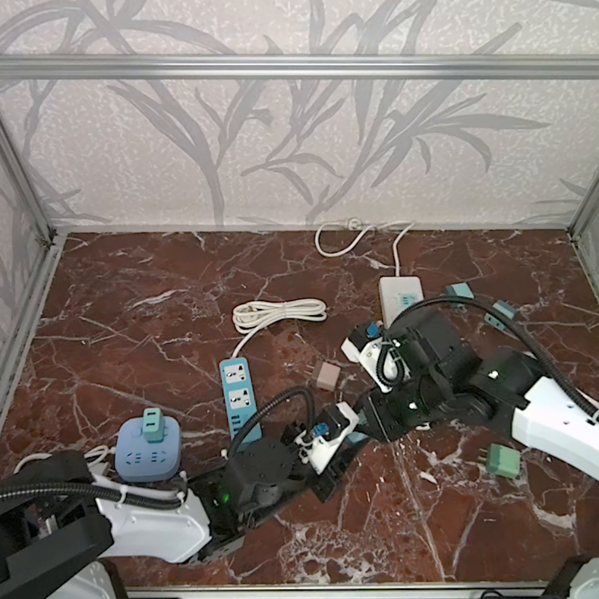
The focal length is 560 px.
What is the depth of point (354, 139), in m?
1.120
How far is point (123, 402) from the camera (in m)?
0.989
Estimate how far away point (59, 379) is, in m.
1.013
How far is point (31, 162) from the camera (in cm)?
114.7
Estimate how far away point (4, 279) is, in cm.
113.8
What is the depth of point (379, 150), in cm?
114.2
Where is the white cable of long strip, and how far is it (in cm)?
(408, 225), 125.6 cm
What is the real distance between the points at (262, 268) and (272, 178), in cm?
19.4
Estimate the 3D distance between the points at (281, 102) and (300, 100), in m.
0.036
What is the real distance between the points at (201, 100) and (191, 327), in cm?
43.2
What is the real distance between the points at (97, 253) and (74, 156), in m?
0.211
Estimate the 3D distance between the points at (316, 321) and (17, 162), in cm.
67.4
